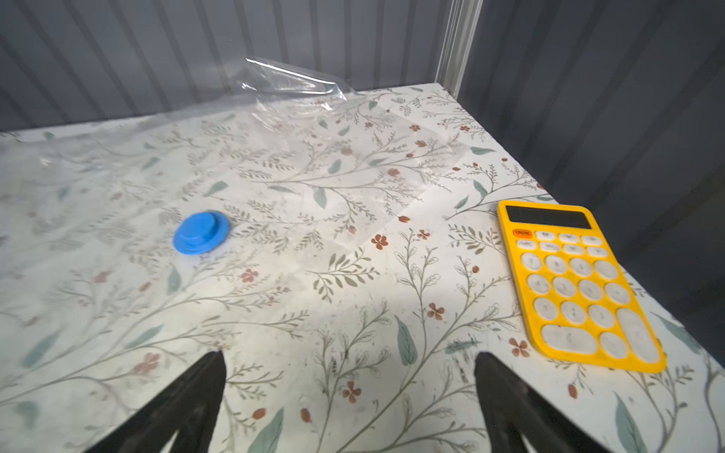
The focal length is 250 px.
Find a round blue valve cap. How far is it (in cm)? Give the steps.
Location: (202, 231)
Edges: (198, 212), (203, 252)
Size in pixels = sqrt((203 - 198)^2 + (252 - 212)^2) = 40 px
Actual size ≈ 3.8 cm
Depth = focal length * actual size / size in pixels = 250 * 3.8 / 40 = 23.8 cm
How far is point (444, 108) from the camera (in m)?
0.429
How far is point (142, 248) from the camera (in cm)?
25.1
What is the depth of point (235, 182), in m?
0.312
